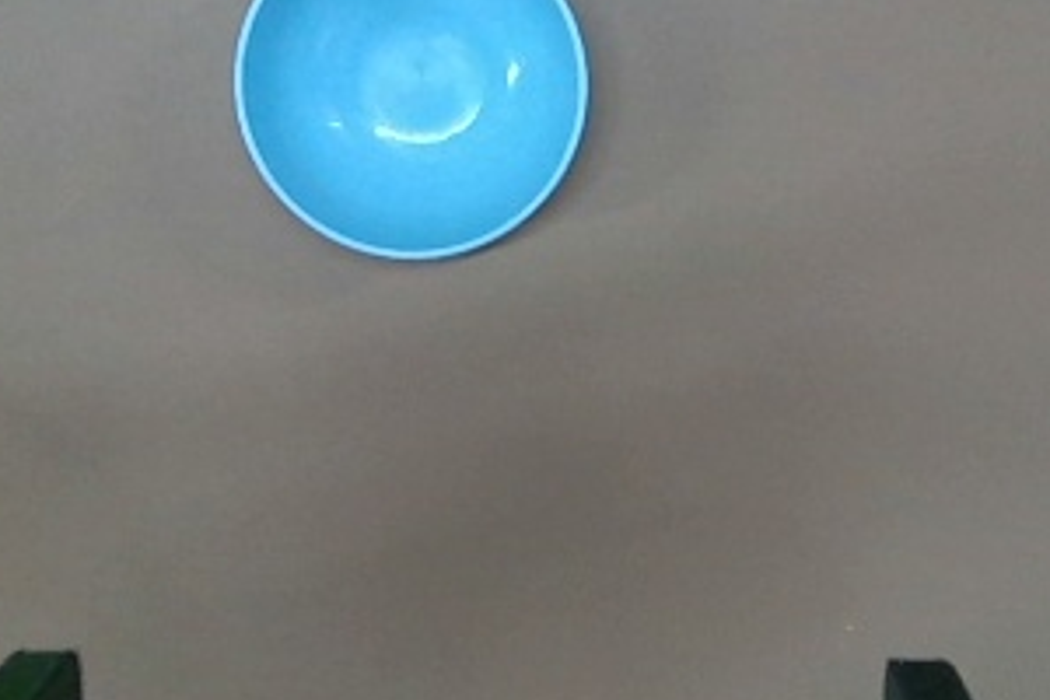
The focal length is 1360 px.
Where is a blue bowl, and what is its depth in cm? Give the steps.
Location: (411, 57)
Edge pixels: (236, 84), (586, 84)
Size in pixels = 586 - 236 = 350 px
Real size ≈ 13.6 cm
Depth = focal length · real size / size in pixels = 1360 · 13.6 / 350 = 52.8 cm
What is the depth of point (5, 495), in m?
0.588
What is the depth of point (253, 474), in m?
0.592
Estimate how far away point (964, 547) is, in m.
0.612
